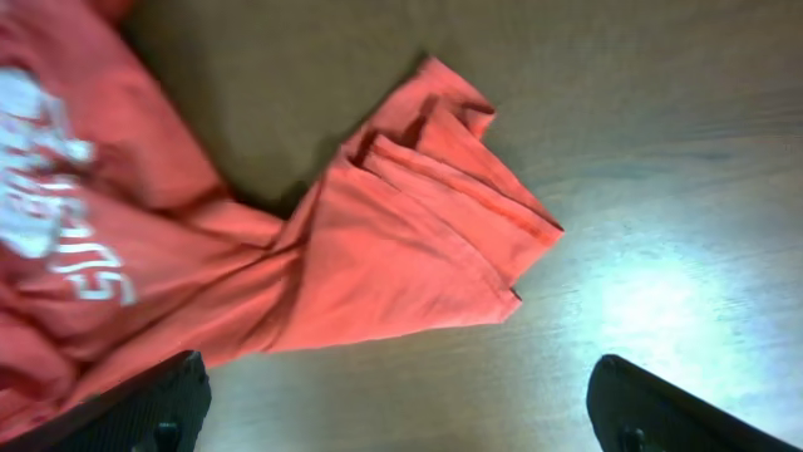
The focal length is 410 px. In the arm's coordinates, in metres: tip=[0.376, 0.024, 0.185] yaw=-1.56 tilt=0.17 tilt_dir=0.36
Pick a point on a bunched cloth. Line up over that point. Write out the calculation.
Bunched cloth: at (402, 239)
Where the gripper would land: (415, 202)
Gap right in the image: about -0.008 m
Gap up in the image: about -0.026 m
Image right, in the arm's axes = (cos(yaw), sin(yaw)) = (cos(-1.56), sin(-1.56)) = (0.011, -1.000)
Image up, in the arm's axes = (-sin(yaw), cos(yaw)) = (1.000, 0.011)
Move = gap right * image right + gap up * image up = -0.008 * (0.011, -1.000) + (-0.026) * (1.000, 0.011) = (-0.026, 0.008) m
Goal = tip + move = (0.376, 0.024) + (-0.026, 0.008) = (0.350, 0.032) m
Length of the move = sqrt((-0.026)^2 + 0.008^2) = 0.027 m
Lined up to begin with (within 0.02 m)? 0.027 >= 0.02, so no
